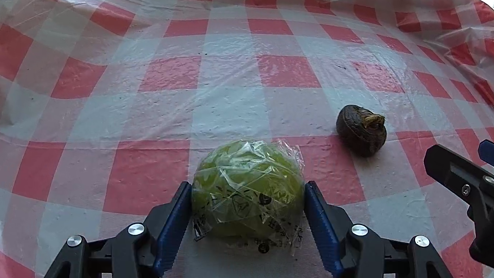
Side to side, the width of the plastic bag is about 5.3 cm.
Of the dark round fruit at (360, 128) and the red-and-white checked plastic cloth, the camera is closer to the dark round fruit.
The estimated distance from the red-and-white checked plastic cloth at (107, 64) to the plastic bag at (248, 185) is 23.0 cm.
